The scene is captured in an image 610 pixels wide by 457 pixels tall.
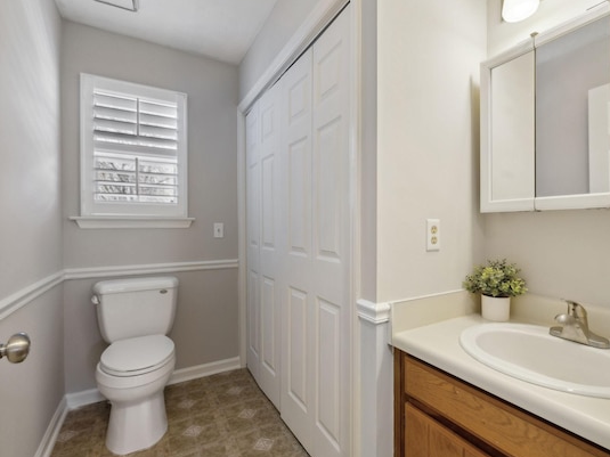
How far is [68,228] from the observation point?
2033 millimetres

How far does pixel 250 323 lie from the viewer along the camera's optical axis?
92.9 inches

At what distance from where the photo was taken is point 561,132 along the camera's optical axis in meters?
1.01

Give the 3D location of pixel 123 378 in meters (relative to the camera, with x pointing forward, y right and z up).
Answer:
(1.55, -0.87, -0.73)

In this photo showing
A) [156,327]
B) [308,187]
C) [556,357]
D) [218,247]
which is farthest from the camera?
[218,247]

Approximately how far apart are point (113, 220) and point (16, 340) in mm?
1637

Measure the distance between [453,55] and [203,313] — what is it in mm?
2240

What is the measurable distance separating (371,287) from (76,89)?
221 cm

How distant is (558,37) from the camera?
3.22 feet

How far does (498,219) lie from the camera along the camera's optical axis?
1227mm

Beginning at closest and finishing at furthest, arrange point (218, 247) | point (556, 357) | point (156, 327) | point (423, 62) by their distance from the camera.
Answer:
point (556, 357)
point (423, 62)
point (156, 327)
point (218, 247)

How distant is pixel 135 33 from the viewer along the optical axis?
2.16m

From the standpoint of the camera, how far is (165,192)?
7.39ft

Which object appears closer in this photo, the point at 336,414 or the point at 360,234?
the point at 360,234

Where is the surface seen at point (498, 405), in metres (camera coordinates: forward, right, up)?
(0.69, 0.46, -0.42)

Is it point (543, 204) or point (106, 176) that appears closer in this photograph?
point (543, 204)

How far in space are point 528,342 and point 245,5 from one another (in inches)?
85.7

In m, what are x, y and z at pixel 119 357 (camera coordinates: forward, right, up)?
(1.68, -0.96, -0.67)

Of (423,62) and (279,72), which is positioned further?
(279,72)

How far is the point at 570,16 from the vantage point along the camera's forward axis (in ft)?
3.30

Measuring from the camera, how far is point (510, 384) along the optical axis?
0.67 meters

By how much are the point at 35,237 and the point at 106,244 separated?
0.58 m

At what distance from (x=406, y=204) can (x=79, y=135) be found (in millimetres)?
2083
